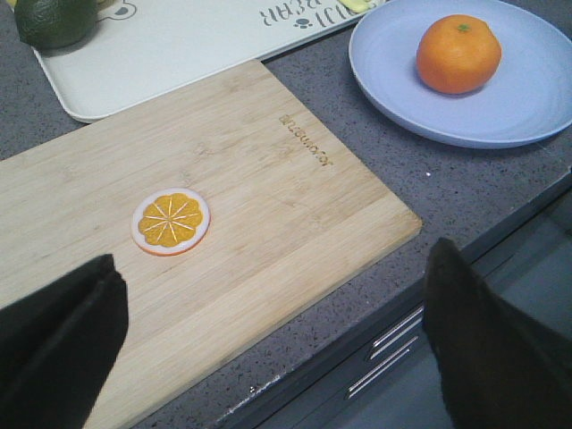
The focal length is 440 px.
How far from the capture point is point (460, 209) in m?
0.352

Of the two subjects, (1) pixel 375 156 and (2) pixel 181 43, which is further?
(2) pixel 181 43

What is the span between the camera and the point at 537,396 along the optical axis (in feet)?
0.222

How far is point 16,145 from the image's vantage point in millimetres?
391

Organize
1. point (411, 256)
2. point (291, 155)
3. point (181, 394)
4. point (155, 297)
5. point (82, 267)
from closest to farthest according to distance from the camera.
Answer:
point (82, 267) < point (181, 394) < point (155, 297) < point (411, 256) < point (291, 155)

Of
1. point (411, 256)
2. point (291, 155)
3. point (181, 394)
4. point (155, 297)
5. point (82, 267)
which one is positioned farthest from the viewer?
point (291, 155)

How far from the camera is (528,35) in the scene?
46.0cm

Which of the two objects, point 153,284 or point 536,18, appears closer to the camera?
point 153,284

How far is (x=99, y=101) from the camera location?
0.423m

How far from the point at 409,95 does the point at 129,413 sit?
0.347m

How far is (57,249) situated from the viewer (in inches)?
12.37

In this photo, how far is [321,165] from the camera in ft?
1.183

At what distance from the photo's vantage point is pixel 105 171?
357mm

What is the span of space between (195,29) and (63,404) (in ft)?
1.559

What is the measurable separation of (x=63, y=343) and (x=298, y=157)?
299 mm

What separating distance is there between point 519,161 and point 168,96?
1.046 ft

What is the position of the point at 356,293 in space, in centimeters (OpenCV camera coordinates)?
(4.9, 7.0, 31.1)

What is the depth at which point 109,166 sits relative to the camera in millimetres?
360

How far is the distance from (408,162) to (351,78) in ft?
0.389

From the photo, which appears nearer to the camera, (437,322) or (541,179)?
(437,322)

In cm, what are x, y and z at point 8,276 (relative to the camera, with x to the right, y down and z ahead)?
(-19.0, 5.6, 30.2)

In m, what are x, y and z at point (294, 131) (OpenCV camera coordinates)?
(0.007, -0.055, 0.383)

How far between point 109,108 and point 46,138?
61mm
